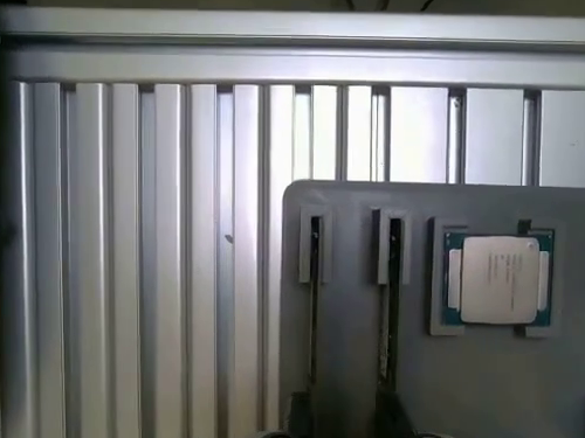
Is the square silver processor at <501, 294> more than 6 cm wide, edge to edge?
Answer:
no
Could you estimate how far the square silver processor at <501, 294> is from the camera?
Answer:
22.1 cm
